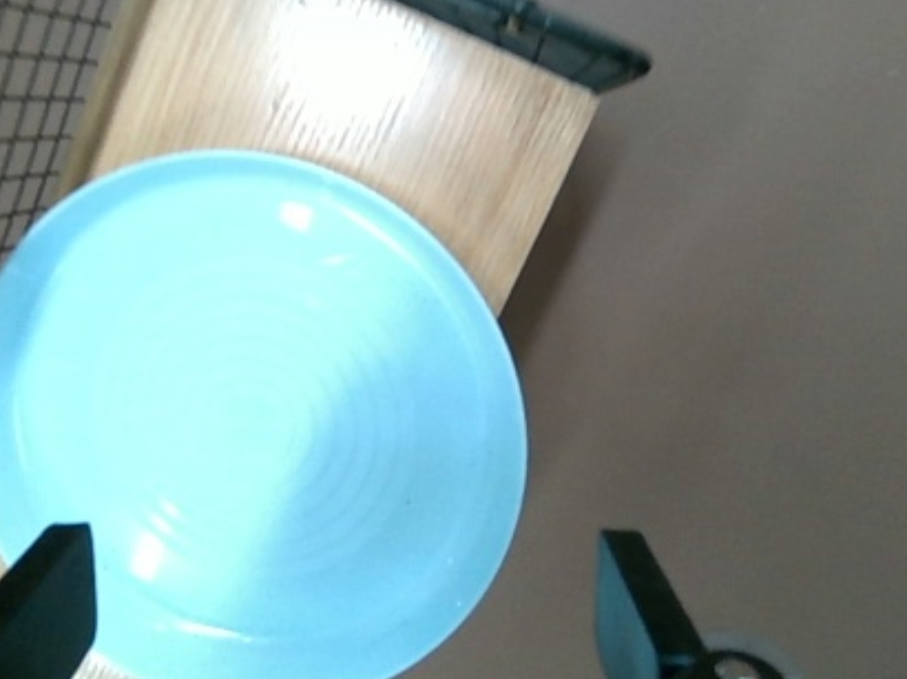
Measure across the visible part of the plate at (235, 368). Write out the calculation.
Physical size: about 18.6 cm
Opposite edges: (39, 221), (455, 628)
Apparent size = sqrt((455 - 39)^2 + (628 - 221)^2) = 582 px
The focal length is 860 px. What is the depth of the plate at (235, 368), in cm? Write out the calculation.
Distance from the camera = focal length * physical size / apparent size = 860 * 18.6 / 582 = 27.5 cm
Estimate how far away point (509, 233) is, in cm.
27.6
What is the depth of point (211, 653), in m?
0.29
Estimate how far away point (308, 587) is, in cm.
29.1
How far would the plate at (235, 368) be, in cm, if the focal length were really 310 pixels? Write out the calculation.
Distance from the camera = focal length * physical size / apparent size = 310 * 18.6 / 582 = 9.9 cm
